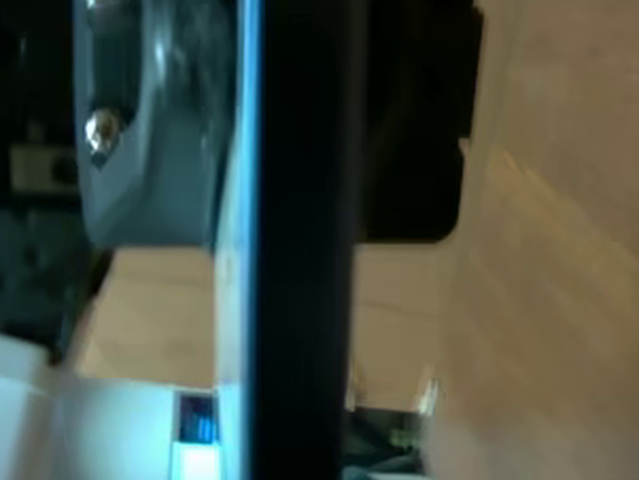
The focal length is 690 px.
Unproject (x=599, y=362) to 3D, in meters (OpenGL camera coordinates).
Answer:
(0.203, -0.088, -0.489)

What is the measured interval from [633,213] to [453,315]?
1.352 ft

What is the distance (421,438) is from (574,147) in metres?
0.511

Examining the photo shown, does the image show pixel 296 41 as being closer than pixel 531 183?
Yes

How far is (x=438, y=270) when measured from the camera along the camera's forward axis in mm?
889

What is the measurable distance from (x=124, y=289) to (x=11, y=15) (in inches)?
32.38

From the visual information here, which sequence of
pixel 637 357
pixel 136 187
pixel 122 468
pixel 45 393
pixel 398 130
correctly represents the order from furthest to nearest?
pixel 122 468
pixel 637 357
pixel 45 393
pixel 398 130
pixel 136 187

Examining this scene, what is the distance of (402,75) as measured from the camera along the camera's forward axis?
0.448 feet

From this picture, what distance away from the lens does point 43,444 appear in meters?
0.246

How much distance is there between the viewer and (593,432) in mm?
485

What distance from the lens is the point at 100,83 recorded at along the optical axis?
0.341 feet

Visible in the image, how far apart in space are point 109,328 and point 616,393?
26.49 inches

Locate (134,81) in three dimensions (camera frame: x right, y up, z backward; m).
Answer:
(-0.027, 0.023, -0.102)

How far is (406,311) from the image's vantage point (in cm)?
90.6

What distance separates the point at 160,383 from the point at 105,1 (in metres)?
0.897

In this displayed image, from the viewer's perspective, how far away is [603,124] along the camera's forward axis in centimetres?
52.3

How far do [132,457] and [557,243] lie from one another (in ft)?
11.173

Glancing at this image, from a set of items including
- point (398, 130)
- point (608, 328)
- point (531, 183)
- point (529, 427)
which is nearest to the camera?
point (398, 130)

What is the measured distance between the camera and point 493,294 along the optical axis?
2.379ft

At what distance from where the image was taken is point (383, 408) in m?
0.948

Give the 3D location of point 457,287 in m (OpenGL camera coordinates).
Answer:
(0.174, -0.061, -0.862)

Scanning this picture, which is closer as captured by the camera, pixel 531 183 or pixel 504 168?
pixel 531 183

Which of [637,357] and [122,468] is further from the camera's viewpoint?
[122,468]
